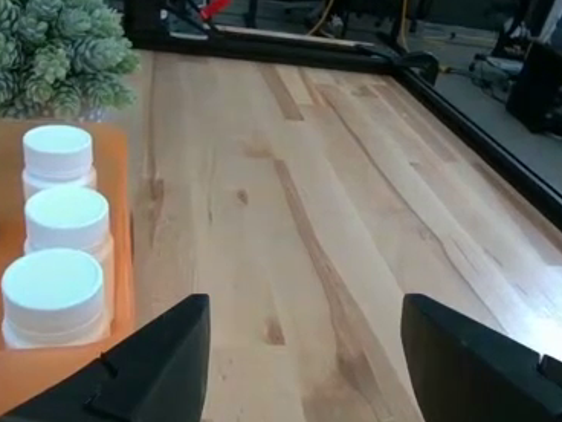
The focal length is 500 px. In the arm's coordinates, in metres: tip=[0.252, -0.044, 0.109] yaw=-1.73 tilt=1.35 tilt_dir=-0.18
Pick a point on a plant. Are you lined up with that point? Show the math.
Plant: pixel (20, 54)
Going straight down, the gripper lands: below the image
Error right in the image ~ -0.168 m
Error up in the image ~ 0.243 m
Image right, in the arm's axes = (cos(yaw), sin(yaw)) = (cos(-1.73), sin(-1.73)) = (-0.159, -0.987)
Image up, in the arm's axes = (-sin(yaw), cos(yaw)) = (0.987, -0.159)
Move = error right * image right + error up * image up = -0.168 * (-0.159, -0.987) + 0.243 * (0.987, -0.159) = (0.267, 0.127) m
New position = tip + move = (0.252, -0.044) + (0.267, 0.127) = (0.519, 0.083) m
Length of the move = sqrt(0.267**2 + 0.127**2) = 0.296 m
Lined up (within 0.02 m)? 0.296 >= 0.02, so no
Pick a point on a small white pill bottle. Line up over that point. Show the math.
Small white pill bottle: pixel (57, 146)
Going straight down, the gripper lands: below the image
Error right in the image ~ -0.108 m
Error up in the image ~ 0.140 m
Image right, in the arm's axes = (cos(yaw), sin(yaw)) = (cos(-1.73), sin(-1.73)) = (-0.159, -0.987)
Image up, in the arm's axes = (-sin(yaw), cos(yaw)) = (0.987, -0.159)
Move = error right * image right + error up * image up = -0.108 * (-0.159, -0.987) + 0.140 * (0.987, -0.159) = (0.155, 0.084) m
New position = tip + move = (0.252, -0.044) + (0.155, 0.084) = (0.407, 0.040) m
Length of the move = sqrt(0.155**2 + 0.084**2) = 0.176 m
Already lined up (within 0.02 m)? 0.176 >= 0.02, so no
